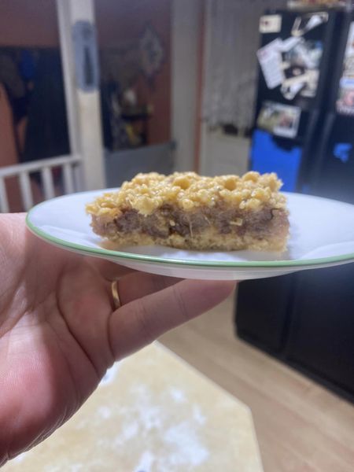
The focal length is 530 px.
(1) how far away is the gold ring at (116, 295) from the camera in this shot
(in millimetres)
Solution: 268
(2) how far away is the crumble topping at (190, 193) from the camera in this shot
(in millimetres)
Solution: 244
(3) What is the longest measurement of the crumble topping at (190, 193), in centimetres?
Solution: 8.9
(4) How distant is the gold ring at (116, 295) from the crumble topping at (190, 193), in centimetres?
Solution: 6.7
